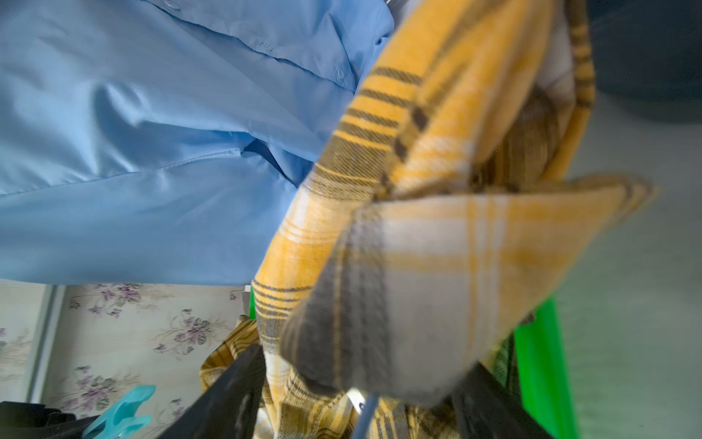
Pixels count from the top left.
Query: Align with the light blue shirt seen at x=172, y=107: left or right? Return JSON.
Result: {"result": "left"}
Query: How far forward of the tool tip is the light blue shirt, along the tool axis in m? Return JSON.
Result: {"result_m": 0.142}
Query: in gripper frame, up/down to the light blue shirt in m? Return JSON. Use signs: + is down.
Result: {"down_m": -0.075}
